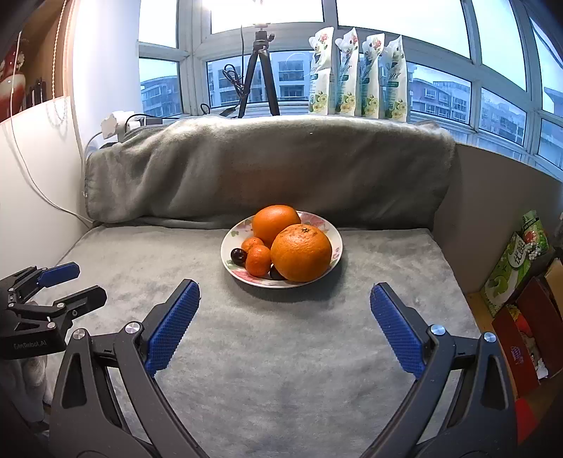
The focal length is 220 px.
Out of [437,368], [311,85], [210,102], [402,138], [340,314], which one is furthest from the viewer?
[210,102]

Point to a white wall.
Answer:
(32, 197)

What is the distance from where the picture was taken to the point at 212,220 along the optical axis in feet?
1.380

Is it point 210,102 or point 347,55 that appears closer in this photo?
point 347,55

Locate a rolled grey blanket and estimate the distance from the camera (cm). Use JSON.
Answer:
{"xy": [267, 169], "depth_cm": 34.6}

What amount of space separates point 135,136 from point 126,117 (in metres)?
0.086

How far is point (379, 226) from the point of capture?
382 millimetres

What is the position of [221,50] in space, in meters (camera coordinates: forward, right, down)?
(0.809, -0.316, -0.872)

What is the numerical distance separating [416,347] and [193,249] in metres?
0.364

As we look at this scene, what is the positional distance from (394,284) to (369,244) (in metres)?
0.094

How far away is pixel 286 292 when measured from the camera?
0.912ft

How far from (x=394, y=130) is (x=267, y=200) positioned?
0.252 meters

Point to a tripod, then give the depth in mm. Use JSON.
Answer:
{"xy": [268, 77], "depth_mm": 356}

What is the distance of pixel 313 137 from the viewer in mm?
317

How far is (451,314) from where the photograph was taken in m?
0.204

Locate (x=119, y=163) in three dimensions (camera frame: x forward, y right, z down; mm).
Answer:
(374, -371, -134)

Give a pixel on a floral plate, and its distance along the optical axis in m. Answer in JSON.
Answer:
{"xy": [334, 234], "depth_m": 0.331}

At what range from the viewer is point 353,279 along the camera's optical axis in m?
0.286

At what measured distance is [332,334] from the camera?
0.715ft

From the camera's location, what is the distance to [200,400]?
0.490 ft

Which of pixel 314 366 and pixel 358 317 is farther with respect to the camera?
pixel 358 317
